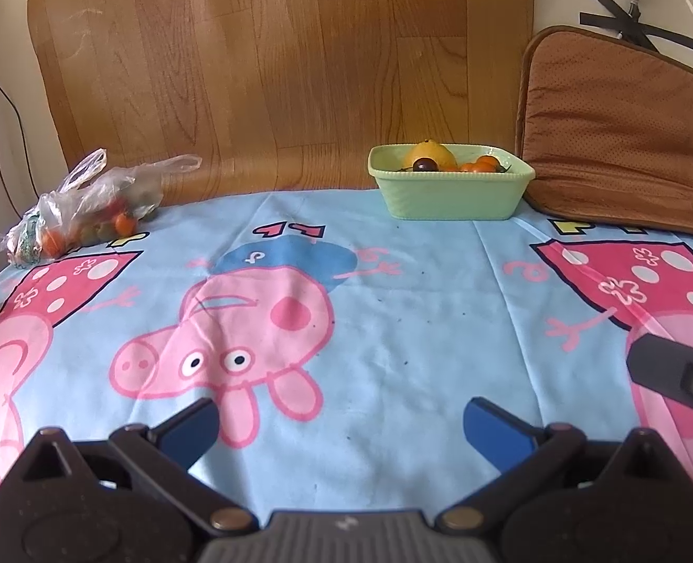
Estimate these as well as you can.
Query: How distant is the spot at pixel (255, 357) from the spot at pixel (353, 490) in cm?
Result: 11.0 centimeters
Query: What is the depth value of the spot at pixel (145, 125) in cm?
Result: 51.9 centimeters
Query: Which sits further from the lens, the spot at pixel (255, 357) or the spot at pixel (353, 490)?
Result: the spot at pixel (255, 357)
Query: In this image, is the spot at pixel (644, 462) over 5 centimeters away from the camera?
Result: yes
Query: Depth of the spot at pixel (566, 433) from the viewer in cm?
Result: 8.0 centimeters
